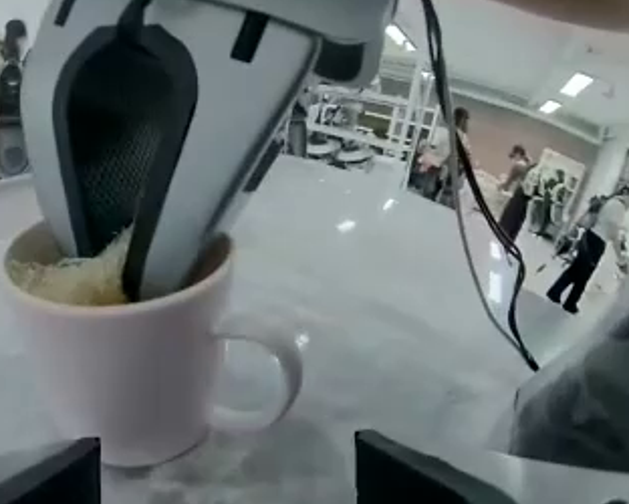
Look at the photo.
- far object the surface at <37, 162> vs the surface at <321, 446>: the surface at <321, 446>
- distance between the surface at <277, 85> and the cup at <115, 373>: 4.5 inches
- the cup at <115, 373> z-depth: 3.4 inches
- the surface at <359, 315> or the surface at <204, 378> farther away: the surface at <359, 315>
